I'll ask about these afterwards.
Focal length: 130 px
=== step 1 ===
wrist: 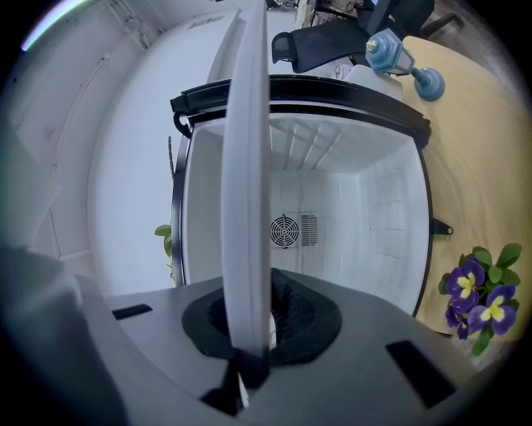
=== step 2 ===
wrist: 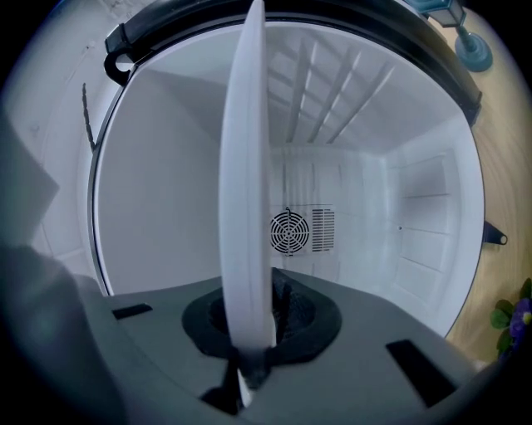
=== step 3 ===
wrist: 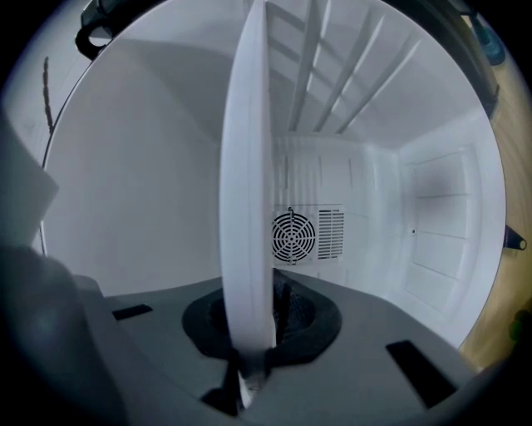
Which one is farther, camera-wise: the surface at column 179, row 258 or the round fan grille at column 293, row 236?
round fan grille at column 293, row 236
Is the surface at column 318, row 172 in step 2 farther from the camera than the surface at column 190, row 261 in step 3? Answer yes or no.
Yes.
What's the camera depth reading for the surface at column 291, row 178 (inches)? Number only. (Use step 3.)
7.8
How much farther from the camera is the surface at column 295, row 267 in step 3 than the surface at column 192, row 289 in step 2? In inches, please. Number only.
5.4
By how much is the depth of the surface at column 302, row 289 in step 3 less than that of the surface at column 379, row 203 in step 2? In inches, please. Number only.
6.4
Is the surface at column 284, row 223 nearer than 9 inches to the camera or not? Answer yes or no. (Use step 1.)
No.
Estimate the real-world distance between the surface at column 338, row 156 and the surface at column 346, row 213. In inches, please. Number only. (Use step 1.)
7.1
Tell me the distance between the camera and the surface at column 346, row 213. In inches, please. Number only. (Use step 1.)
13.6
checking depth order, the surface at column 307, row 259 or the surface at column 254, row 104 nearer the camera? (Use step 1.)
surface at column 254, row 104
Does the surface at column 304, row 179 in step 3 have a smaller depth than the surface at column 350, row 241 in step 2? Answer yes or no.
Yes.
